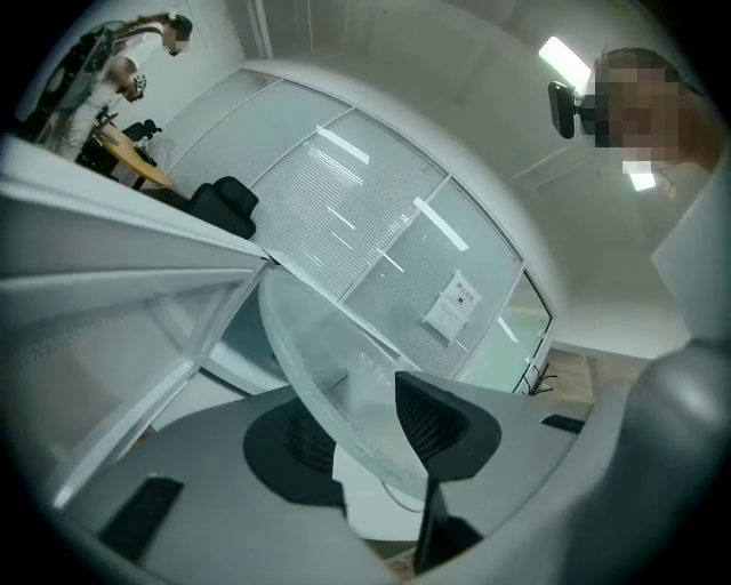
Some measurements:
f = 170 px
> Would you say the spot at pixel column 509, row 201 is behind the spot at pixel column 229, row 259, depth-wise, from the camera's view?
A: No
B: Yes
B
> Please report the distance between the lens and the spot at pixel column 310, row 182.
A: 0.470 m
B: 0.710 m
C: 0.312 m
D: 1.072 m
D
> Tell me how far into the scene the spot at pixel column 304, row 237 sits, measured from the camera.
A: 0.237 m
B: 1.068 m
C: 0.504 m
B
